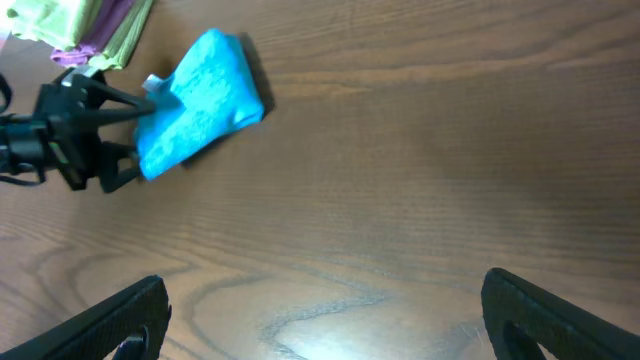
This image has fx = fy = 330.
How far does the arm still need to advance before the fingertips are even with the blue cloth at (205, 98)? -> 0.278 metres along the approach axis.
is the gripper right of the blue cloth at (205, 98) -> yep
